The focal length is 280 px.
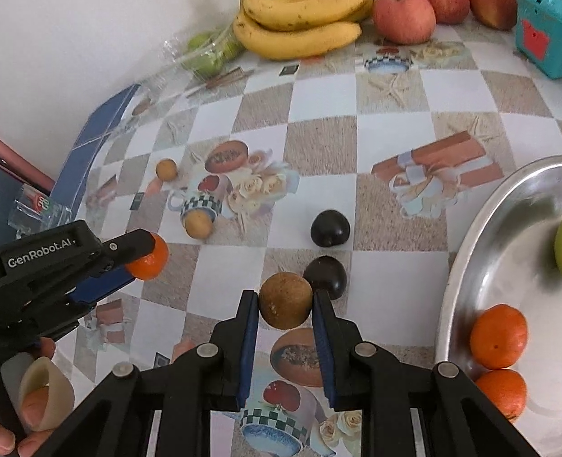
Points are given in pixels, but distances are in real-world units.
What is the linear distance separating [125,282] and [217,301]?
7.5cm

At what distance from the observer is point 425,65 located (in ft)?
0.700

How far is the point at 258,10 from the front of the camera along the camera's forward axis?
258 mm

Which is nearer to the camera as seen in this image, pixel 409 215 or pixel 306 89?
pixel 409 215

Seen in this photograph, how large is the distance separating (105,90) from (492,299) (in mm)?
817

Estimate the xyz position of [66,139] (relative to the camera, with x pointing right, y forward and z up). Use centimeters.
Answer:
(-79.5, 75.7, 32.9)

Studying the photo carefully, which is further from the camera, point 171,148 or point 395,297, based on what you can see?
point 171,148

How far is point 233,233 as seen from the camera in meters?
0.230

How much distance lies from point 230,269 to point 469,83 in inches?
10.79

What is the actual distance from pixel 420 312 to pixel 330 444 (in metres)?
0.103

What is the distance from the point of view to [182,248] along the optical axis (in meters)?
0.247

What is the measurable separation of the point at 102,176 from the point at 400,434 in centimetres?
47.3

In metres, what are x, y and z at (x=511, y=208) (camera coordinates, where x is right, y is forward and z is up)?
(0.141, 0.126, 0.012)

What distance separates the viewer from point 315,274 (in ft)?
0.548

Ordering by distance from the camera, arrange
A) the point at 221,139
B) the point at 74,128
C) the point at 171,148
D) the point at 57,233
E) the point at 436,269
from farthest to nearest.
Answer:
the point at 74,128 > the point at 171,148 > the point at 221,139 > the point at 436,269 > the point at 57,233

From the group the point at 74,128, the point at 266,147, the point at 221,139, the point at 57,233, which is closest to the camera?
the point at 57,233

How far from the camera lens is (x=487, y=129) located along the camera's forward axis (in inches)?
6.59

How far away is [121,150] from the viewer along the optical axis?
0.371 m

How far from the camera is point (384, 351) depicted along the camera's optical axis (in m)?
0.074

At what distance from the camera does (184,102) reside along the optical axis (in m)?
0.350

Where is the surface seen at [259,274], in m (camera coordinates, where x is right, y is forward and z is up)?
(-0.016, 0.205, -0.034)

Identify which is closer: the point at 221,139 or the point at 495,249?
the point at 495,249

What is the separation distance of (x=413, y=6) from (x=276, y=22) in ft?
0.514
